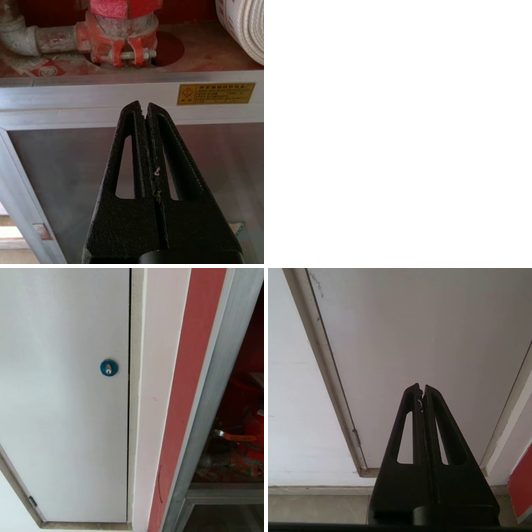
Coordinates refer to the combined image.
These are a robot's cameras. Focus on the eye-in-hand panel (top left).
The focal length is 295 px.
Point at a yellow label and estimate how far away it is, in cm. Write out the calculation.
Pixel: (215, 93)
Edge pixels: (177, 94), (252, 93)
Span in pixels = √((252 − 177)² + (94 − 93)²) = 75 px
Actual span ≈ 9.2 cm
Distance from the camera = focal length × actual span / span in pixels = 295 × 9.2 / 75 = 36.2 cm
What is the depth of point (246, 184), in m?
0.511
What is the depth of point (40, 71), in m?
0.400
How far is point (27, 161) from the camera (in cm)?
46.0
